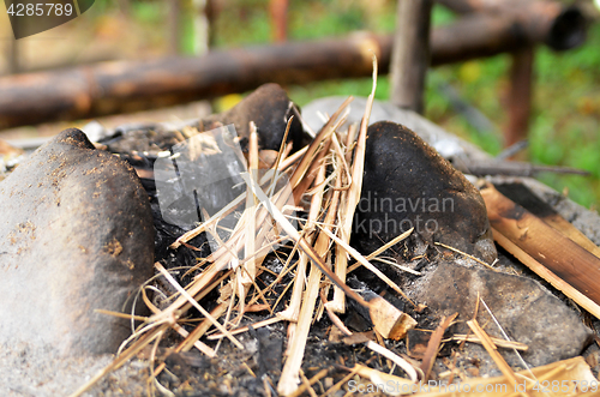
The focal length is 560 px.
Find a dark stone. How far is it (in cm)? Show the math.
Location: (509, 311)
Endpoints: (421, 281), (585, 346)
Apparent span = √((585 − 421)² + (346 − 281)²) = 176 px
Actual span ≈ 18.1 cm
Distance from the camera = focal length × actual span / apparent span = 560 × 18.1 / 176 = 57.6 cm
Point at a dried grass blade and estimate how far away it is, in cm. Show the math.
Location: (301, 241)
Endpoints: (243, 176), (365, 306)
Apparent span = √((365 − 243)² + (306 − 176)²) = 178 px
Actual span ≈ 19.0 cm
Distance from the camera = focal length × actual span / apparent span = 560 × 19.0 / 178 = 59.8 cm
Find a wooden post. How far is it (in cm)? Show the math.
Location: (520, 96)
Endpoints: (514, 143), (526, 47)
Apparent span = √((526 − 514)² + (143 − 47)²) = 97 px
Actual span ≈ 25.3 cm
Distance from the camera = focal length × actual span / apparent span = 560 × 25.3 / 97 = 146.1 cm
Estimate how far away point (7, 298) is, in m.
0.56
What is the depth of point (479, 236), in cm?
64.3
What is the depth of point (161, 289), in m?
0.58
